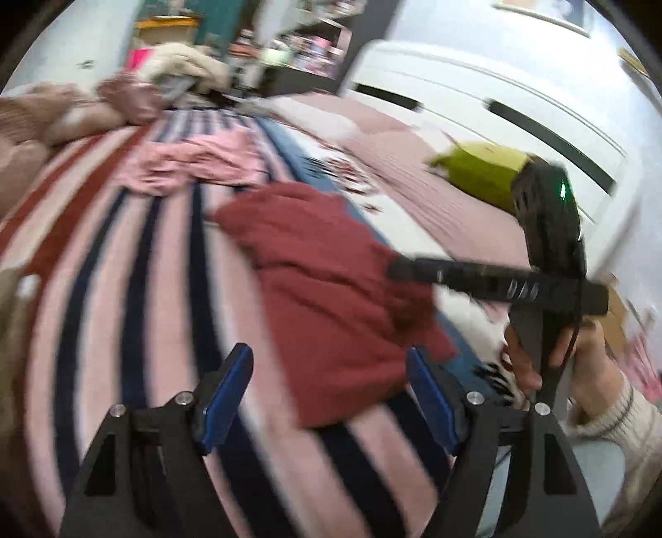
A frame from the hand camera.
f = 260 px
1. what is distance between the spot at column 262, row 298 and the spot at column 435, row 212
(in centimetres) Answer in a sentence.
The distance is about 38.6 centimetres.
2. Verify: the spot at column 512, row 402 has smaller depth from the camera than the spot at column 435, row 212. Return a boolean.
True
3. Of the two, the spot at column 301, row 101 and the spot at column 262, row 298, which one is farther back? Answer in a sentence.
I think the spot at column 301, row 101.
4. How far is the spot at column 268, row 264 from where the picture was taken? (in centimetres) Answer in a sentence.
It's about 23.8 centimetres away.
